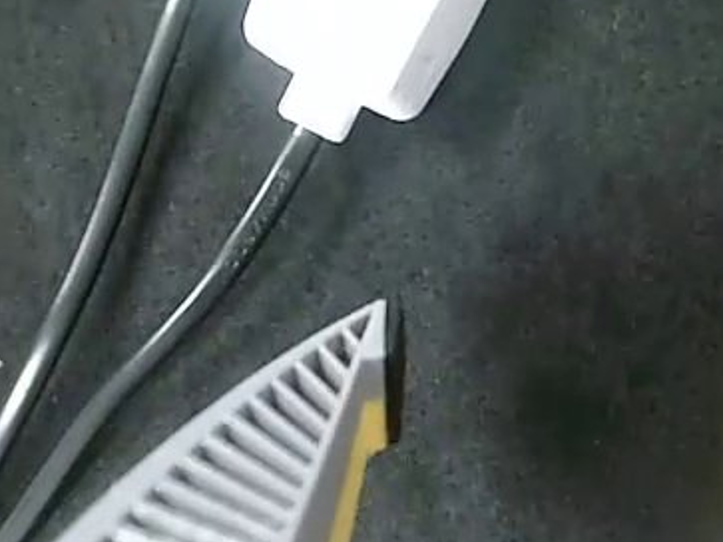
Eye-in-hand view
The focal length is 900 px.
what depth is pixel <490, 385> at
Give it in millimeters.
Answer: 141mm
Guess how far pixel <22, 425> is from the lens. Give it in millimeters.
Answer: 170mm
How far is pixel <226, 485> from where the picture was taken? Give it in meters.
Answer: 0.096m
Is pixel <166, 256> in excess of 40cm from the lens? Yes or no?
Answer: no
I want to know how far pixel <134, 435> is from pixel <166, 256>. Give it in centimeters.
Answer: 3.1cm
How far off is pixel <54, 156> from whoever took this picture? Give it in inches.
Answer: 6.7in
